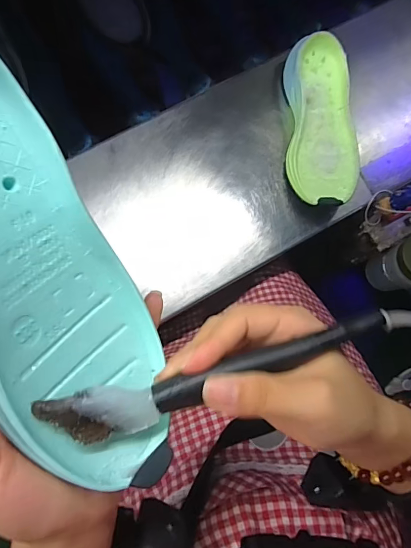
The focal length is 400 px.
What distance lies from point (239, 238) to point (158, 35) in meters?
0.33

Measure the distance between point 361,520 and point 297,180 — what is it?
1.193 feet

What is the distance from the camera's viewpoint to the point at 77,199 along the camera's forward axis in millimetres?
187

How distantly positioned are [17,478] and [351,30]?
64.8 cm

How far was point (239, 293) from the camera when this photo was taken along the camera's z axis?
58.1cm

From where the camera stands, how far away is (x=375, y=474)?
246 millimetres

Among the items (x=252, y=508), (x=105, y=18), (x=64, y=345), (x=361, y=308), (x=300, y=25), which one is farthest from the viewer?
(x=361, y=308)

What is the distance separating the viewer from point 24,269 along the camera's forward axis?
180mm

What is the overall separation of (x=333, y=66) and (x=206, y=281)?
12.87 inches

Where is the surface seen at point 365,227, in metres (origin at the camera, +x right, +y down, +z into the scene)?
(0.237, -0.068, 0.592)

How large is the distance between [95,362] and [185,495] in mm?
212

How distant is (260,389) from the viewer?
182 mm

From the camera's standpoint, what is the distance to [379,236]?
582 millimetres

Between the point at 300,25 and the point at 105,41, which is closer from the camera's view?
the point at 105,41

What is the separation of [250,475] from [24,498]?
0.22 meters

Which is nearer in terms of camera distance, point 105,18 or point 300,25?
point 105,18

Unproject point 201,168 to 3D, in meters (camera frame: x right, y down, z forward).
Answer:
(-0.005, -0.136, 0.521)

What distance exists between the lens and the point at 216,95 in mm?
543

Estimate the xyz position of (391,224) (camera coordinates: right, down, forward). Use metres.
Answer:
(0.273, -0.072, 0.590)

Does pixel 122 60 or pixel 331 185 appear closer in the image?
pixel 331 185

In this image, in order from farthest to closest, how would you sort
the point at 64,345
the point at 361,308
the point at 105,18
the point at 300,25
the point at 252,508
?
the point at 361,308
the point at 300,25
the point at 105,18
the point at 252,508
the point at 64,345

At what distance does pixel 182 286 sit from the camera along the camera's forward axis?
498 mm

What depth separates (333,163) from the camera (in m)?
0.51
